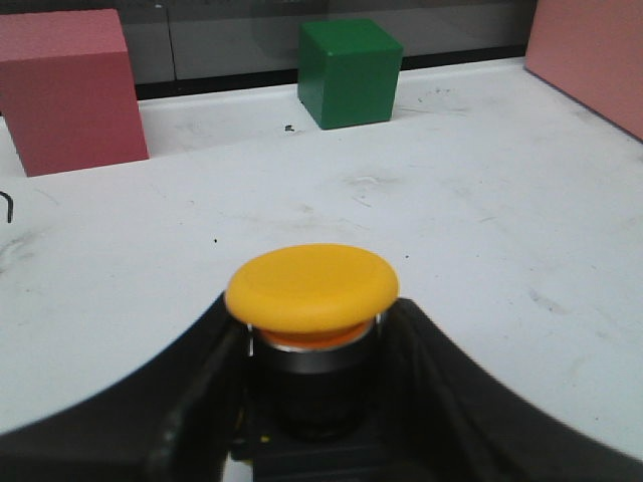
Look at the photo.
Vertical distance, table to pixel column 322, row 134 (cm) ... 0.0
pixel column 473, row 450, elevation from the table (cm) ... 8.8
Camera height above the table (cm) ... 15.5
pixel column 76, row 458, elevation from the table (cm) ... 9.7
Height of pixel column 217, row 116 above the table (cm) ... 0.0
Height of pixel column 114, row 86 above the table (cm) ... 4.4
